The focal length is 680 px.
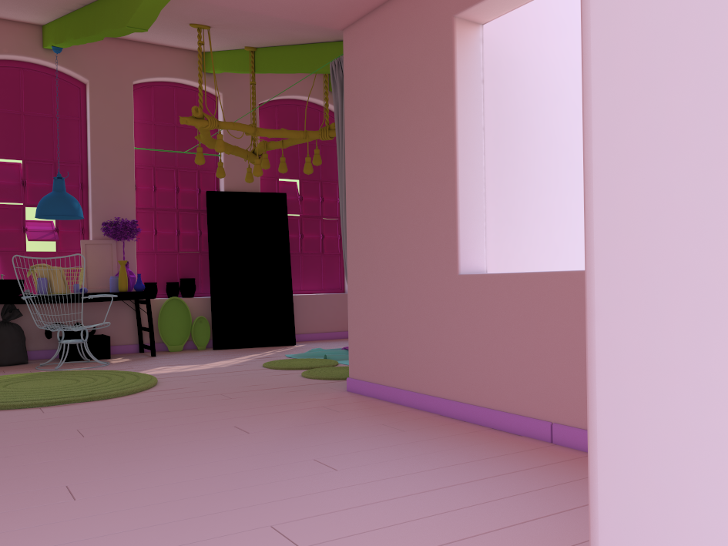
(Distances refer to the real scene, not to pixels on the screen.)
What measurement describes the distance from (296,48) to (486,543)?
19.2 ft

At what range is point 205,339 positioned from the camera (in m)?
9.34

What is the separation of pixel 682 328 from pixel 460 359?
3763 millimetres

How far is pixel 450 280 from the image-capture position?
441cm

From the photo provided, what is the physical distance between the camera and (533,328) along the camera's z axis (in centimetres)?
379

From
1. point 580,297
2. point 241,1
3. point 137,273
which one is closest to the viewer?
point 580,297

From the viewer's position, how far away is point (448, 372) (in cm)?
444

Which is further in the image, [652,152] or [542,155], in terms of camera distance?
[542,155]

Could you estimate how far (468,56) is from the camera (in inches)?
174

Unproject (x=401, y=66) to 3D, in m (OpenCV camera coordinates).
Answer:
(0.27, -1.46, 4.86)

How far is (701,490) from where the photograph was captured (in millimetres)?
600

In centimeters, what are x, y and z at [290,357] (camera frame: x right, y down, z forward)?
(-87, 101, 812)

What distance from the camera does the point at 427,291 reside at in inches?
182

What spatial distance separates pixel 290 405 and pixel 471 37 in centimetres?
282

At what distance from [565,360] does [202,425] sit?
2257 mm

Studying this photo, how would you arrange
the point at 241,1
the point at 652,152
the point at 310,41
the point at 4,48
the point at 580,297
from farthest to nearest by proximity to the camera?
the point at 4,48, the point at 310,41, the point at 241,1, the point at 580,297, the point at 652,152

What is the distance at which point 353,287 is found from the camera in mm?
5467

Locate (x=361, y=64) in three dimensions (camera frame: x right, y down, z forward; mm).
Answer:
(-18, -1618, 5326)

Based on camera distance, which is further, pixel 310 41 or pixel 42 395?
pixel 310 41

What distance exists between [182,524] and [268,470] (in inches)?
29.2

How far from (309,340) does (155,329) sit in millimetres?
2308

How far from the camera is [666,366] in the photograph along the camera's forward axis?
2.07ft

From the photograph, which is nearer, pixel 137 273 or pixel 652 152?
pixel 652 152
